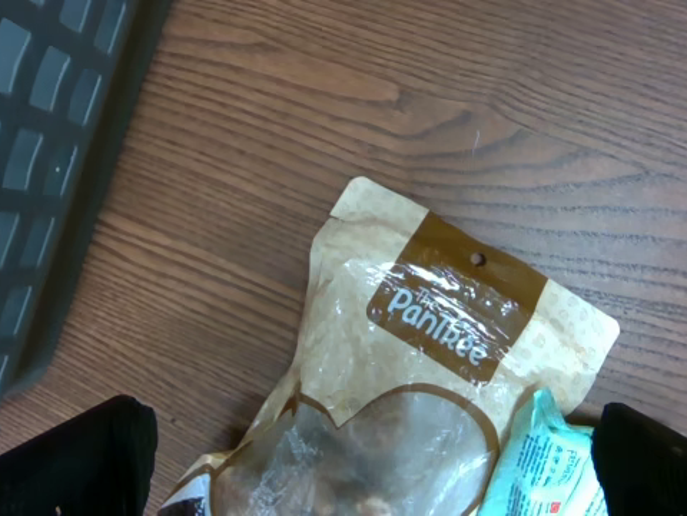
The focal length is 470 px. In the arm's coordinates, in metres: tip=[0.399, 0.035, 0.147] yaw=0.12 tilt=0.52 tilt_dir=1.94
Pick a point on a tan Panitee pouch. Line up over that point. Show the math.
Tan Panitee pouch: pixel (442, 330)
Spot straight below the gripper: (402, 341)
Offset right in the picture ≈ 0.019 m
Offset up in the picture ≈ 0.006 m
Picture right, in the arm's axes = (cos(yaw), sin(yaw)) = (cos(0.12), sin(0.12)) = (0.993, 0.120)
Picture up, in the arm's axes = (-sin(yaw), cos(yaw)) = (-0.120, 0.993)
Move = offset right · picture right + offset up · picture up = 0.019 · (0.993, 0.120) + 0.006 · (-0.120, 0.993) = (0.018, 0.008) m
Goal = tip + move = (0.399, 0.035) + (0.018, 0.008) = (0.417, 0.043) m
Distance to move = √(0.018² + 0.008²) = 0.01970 m
Lined up before the move (within 0.02 m)? 0.01970 < 0.02, so yes
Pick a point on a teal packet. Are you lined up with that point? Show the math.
Teal packet: pixel (544, 482)
Spot straight below the gripper: (402, 341)
Offset right in the picture ≈ 0.063 m
Offset up in the picture ≈ -0.059 m
Picture right, in the arm's axes = (cos(yaw), sin(yaw)) = (cos(0.12), sin(0.12)) = (0.993, 0.120)
Picture up, in the arm's axes = (-sin(yaw), cos(yaw)) = (-0.120, 0.993)
Move = offset right · picture right + offset up · picture up = 0.063 · (0.993, 0.120) + (-0.059) · (-0.120, 0.993) = (0.070, -0.051) m
Goal = tip + move = (0.399, 0.035) + (0.070, -0.051) = (0.469, -0.016) m
Distance to move = √(0.070² + (-0.051)²) = 0.087 m
Lined up (within 0.02 m)? 0.087 ≥ 0.02, so no
